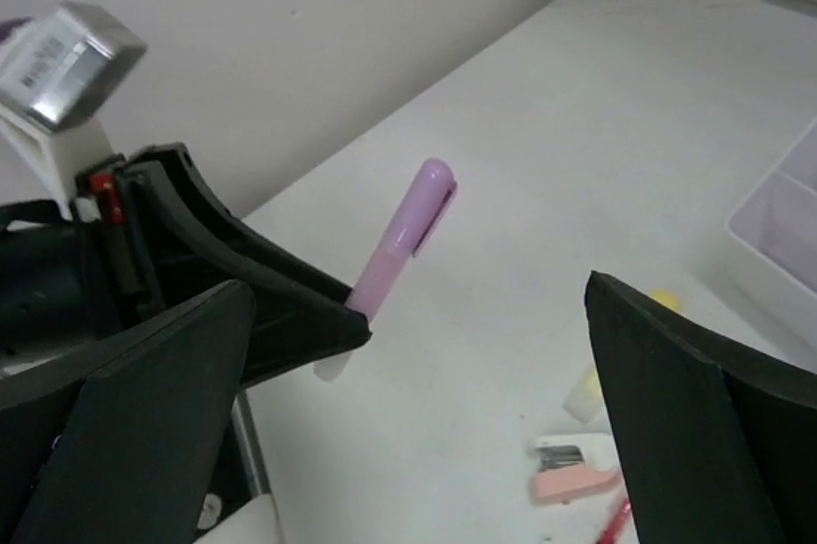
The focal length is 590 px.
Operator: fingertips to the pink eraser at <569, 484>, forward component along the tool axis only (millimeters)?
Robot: 30 mm.
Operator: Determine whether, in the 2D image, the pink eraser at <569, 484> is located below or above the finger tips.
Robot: Below.
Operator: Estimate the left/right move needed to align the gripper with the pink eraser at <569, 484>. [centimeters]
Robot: Right 9.3 cm.
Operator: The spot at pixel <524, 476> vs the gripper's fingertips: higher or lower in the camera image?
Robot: Lower.
